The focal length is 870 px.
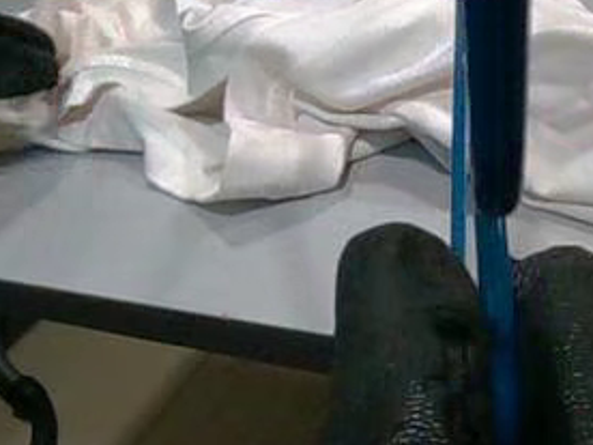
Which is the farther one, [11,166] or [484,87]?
[11,166]

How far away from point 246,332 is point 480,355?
0.587ft

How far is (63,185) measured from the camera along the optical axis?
34.7 centimetres

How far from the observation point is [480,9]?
0.06 metres

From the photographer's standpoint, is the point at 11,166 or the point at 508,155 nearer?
the point at 508,155

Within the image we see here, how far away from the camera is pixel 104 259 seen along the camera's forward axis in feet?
0.96

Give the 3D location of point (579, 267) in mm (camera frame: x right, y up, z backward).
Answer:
(27, -4, -80)

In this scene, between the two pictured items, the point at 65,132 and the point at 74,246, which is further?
the point at 65,132

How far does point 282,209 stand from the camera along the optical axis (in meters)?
0.29

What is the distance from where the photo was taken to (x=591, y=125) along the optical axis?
9.21 inches

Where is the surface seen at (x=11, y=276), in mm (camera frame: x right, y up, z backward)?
(-92, -18, -303)

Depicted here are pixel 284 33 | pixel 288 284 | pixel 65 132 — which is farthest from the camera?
pixel 65 132

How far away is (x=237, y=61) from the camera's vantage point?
31.1 cm

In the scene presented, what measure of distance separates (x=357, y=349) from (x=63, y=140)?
317 millimetres

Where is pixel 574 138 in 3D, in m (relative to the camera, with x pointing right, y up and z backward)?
(0.080, 0.024, -0.238)

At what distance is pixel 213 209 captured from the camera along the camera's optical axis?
299mm

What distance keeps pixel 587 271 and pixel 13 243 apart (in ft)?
0.89

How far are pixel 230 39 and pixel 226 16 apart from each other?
0.034 feet

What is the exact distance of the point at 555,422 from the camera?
0.06 meters

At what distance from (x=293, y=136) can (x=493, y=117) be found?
222 millimetres

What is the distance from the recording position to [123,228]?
30.6 cm

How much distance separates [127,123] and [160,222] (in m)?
0.06

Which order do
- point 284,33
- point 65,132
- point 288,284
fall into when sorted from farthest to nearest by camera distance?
1. point 65,132
2. point 284,33
3. point 288,284
